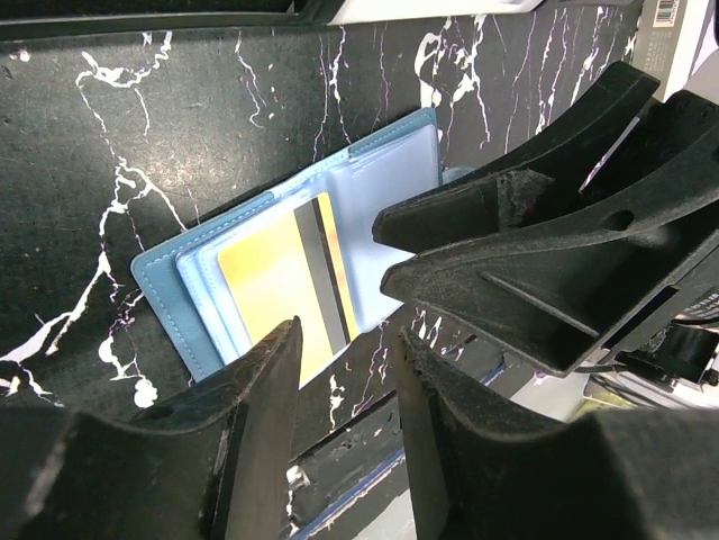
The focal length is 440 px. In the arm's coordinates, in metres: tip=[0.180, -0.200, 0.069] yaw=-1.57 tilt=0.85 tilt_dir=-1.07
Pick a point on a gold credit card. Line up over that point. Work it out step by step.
Gold credit card: pixel (283, 272)
Where the gripper would land: (269, 282)
Error right in the image ≈ 0.007 m
Error up in the image ≈ 0.002 m
Image right, in the arm's axes = (cos(yaw), sin(yaw)) = (cos(-1.57), sin(-1.57)) = (0.001, -1.000)
Image up, in the arm's axes = (-sin(yaw), cos(yaw)) = (1.000, 0.001)
Move = error right × image right + error up × image up = 0.007 × (0.001, -1.000) + 0.002 × (1.000, 0.001) = (0.002, -0.007) m
Target = tip + move = (0.180, -0.200) + (0.002, -0.007) = (0.182, -0.207) m
Distance to move = √(0.002² + (-0.007)²) = 0.007 m
Lined up before moving (within 0.02 m)? 0.007 < 0.02, so yes
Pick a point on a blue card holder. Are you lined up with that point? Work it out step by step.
Blue card holder: pixel (388, 168)
Where the gripper would land: (269, 282)
Error right in the image ≈ 0.070 m
Error up in the image ≈ 0.033 m
Image right, in the arm's axes = (cos(yaw), sin(yaw)) = (cos(-1.57), sin(-1.57)) = (0.001, -1.000)
Image up, in the arm's axes = (-sin(yaw), cos(yaw)) = (1.000, 0.001)
Move = error right × image right + error up × image up = 0.070 × (0.001, -1.000) + 0.033 × (1.000, 0.001) = (0.033, -0.070) m
Target = tip + move = (0.180, -0.200) + (0.033, -0.070) = (0.213, -0.270) m
Distance to move = √(0.033² + (-0.070)²) = 0.077 m
Lined up (within 0.02 m)? 0.077 ≥ 0.02, so no
